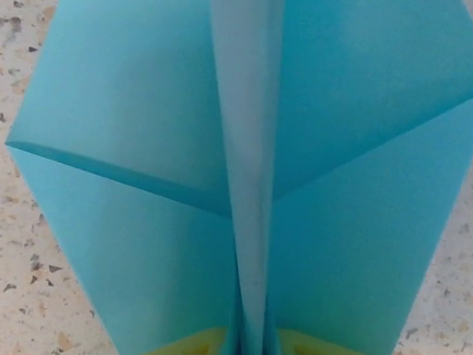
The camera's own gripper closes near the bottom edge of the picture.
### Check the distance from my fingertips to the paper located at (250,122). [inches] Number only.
1.9

